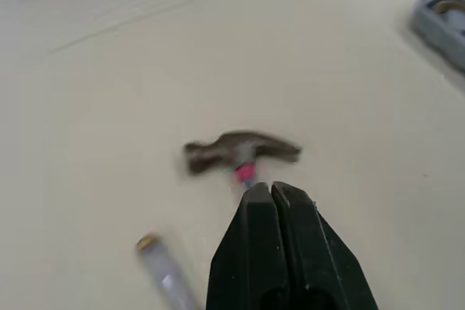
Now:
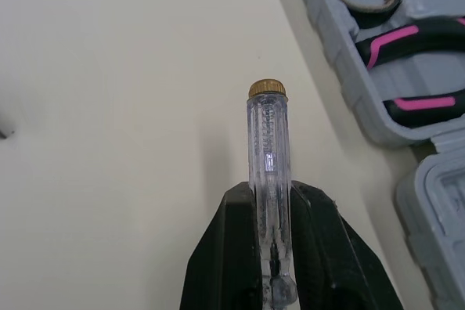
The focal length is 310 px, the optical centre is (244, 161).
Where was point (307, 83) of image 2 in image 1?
[451, 84]
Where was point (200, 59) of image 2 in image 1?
[380, 87]
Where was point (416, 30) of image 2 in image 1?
out of view
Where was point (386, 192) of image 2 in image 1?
out of view
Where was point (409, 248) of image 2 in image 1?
out of view
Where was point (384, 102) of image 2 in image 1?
out of view
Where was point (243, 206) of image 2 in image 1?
on the gripper
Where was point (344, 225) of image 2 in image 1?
on the gripper
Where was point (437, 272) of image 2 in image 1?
out of view
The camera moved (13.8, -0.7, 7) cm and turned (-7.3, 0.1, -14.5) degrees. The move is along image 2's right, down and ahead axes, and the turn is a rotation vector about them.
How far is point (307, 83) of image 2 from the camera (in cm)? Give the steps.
Match in image 1: (451, 84)
Lens distortion: small
Corrected for the turn = (451, 84) rotated by (7.3, -0.1, 14.5) degrees = (474, 98)
Disparity in x = 474 − 307 = 167 px
Pixels from centre = 474 − 244 = 230 px
Depth = (focal length × move right − pixels from centre × move ahead) / disparity = (310 × 13.8 − 230 × 7) / 167 = (4278 − 1610) / 167 = 2668 / 167 = 16.0 cm
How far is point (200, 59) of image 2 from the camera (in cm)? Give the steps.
Match in image 1: (380, 87)
Lens distortion: small
Corrected for the turn = (380, 87) rotated by (7.3, -0.1, 14.5) degrees = (403, 82)
Disparity in x = 403 − 200 = 203 px
Pixels from centre = 403 − 244 = 159 px
Depth = (focal length × move right − pixels from centre × move ahead) / disparity = (310 × 13.8 − 159 × 7) / 203 = (4278 − 1113) / 203 = 3165 / 203 = 15.6 cm
